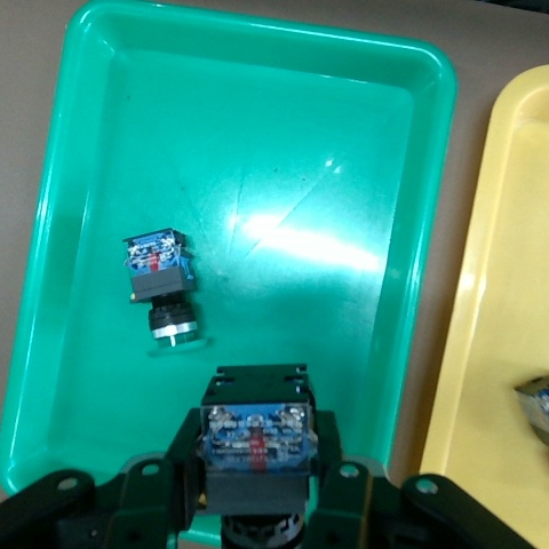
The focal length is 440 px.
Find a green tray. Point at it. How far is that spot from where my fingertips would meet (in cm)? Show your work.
Where the fingertips would meet: at (264, 437), depth: about 16.4 cm
Green tray: at (281, 142), depth: about 30.0 cm
Forward = object depth - fingertip depth = 30.0 - 16.4 = 13.6 cm
Right of the fingertips: about 0.3 cm
Down from the fingertips: about -15.1 cm
Straight-line distance = sqrt(forward^2 + right^2 + down^2) = sqrt(13.6^2 + 0.3^2 + (-15.1)^2) = 20.3 cm
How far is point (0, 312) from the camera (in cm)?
31.3
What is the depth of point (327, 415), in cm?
15.2
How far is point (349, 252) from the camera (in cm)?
29.8
